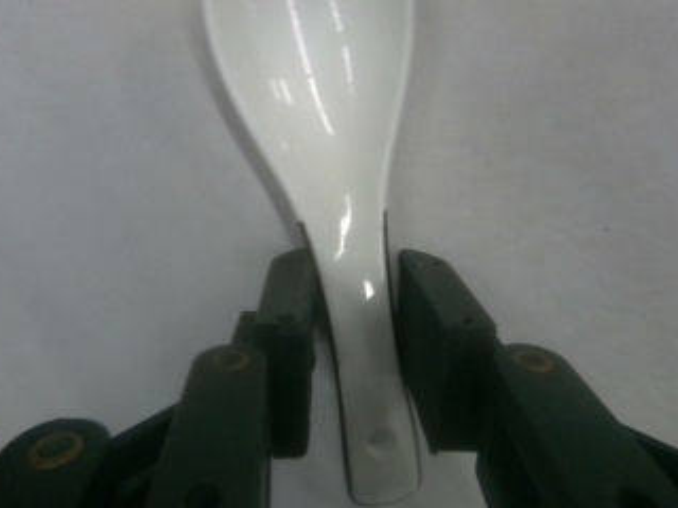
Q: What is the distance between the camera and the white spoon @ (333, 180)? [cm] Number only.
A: 8.8
